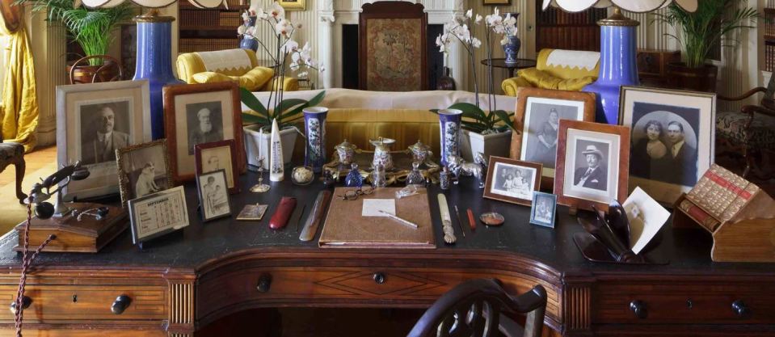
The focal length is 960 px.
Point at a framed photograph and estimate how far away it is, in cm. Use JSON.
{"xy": [99, 130], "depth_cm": 285.8}
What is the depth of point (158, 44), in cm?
316.9
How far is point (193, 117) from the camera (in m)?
3.04
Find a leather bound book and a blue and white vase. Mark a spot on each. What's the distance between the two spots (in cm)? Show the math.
Leather bound book: at (377, 227), depth ~ 263.8 cm
Blue and white vase: at (315, 136), depth ~ 323.1 cm
Offset in the image plane ~ 34.5 cm
Depth offset = 323.1 - 263.8 = 59.3 cm
Distance = sqrt(offset in the image plane**2 + depth offset**2) = sqrt(34.5**2 + 59.3**2) = 68.6 cm
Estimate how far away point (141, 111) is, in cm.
292.8
